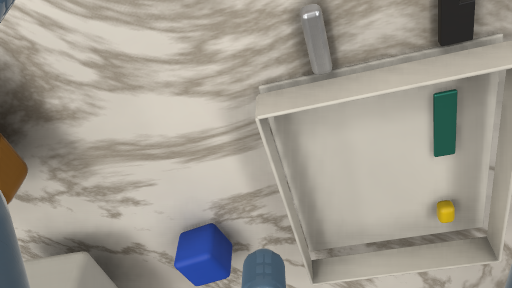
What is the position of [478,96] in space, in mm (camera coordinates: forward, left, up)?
(338, -175, 37)

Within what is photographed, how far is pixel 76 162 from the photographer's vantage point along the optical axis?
400 millimetres

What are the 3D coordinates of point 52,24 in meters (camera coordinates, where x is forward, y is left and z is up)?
(0.311, 0.147, 0.086)

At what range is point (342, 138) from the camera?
36.9 cm

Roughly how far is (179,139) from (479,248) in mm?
309

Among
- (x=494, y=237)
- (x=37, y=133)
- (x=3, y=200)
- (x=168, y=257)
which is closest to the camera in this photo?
(x=3, y=200)

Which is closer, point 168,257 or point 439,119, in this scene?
point 439,119

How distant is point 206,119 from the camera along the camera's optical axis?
0.364 meters

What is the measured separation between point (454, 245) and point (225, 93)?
279mm

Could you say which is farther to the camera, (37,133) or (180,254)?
(180,254)

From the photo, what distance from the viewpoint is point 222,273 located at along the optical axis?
17.06 inches

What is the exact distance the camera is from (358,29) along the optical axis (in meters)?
0.308

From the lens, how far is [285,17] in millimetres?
304

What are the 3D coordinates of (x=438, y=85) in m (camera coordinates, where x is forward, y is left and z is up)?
(0.332, -0.141, 0.045)

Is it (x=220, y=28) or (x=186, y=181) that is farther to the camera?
(x=186, y=181)

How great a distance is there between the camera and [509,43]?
292 millimetres

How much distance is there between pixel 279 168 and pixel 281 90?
7.1 centimetres

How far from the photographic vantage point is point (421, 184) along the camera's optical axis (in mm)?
402

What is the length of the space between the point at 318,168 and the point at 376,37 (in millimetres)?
131

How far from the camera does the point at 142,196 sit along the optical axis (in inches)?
16.84

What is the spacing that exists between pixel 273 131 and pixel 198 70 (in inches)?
3.22

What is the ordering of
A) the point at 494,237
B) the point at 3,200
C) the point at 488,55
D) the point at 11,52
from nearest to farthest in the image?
1. the point at 3,200
2. the point at 488,55
3. the point at 11,52
4. the point at 494,237

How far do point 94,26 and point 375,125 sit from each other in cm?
23.2
